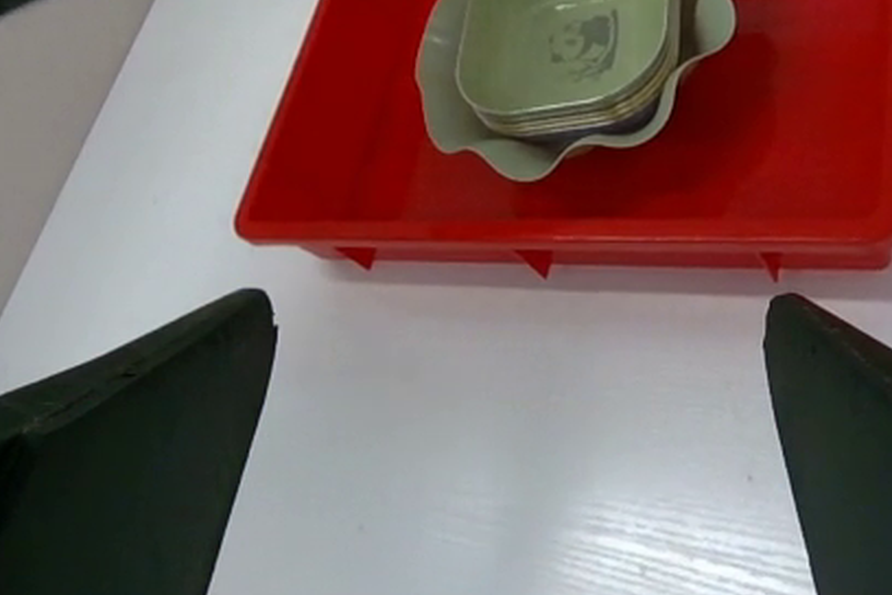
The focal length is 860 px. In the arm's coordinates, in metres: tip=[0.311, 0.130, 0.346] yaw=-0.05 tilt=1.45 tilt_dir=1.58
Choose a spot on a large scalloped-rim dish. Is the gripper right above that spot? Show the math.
Large scalloped-rim dish: pixel (705, 12)
Going straight down, the gripper lands at: (860, 579)
Offset right in the picture ≈ -0.024 m
Offset up in the picture ≈ 0.310 m
Picture right, in the arm's axes = (cos(yaw), sin(yaw)) = (cos(-0.05), sin(-0.05)) = (0.999, -0.050)
Picture up, in the arm's axes = (-sin(yaw), cos(yaw)) = (0.050, 0.999)
Move = offset right * picture right + offset up * picture up = -0.024 * (0.999, -0.050) + 0.310 * (0.050, 0.999) = (-0.008, 0.311) m
Goal = tip + move = (0.311, 0.130) + (-0.008, 0.311) = (0.303, 0.441) m
Length of the move = sqrt((-0.008)^2 + 0.311^2) = 0.311 m
Lined up (within 0.02 m)? 0.311 >= 0.02, so no
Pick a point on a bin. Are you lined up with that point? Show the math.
Bin: pixel (814, 121)
Going straight down, the gripper lands at: (860, 579)
Offset right in the picture ≈ 0.020 m, after correcting for the viewing angle (in raw pixels, the point is left of the landing spot)
Offset up in the picture ≈ 0.252 m
Picture right, in the arm's axes = (cos(yaw), sin(yaw)) = (cos(-0.05), sin(-0.05)) = (0.999, -0.050)
Picture up, in the arm's axes = (-sin(yaw), cos(yaw)) = (0.050, 0.999)
Move = offset right * picture right + offset up * picture up = 0.020 * (0.999, -0.050) + 0.252 * (0.050, 0.999) = (0.033, 0.251) m
Goal = tip + move = (0.311, 0.130) + (0.033, 0.251) = (0.344, 0.381) m
Length of the move = sqrt(0.033^2 + 0.251^2) = 0.253 m
Lined up (within 0.02 m)? 0.253 >= 0.02, so no
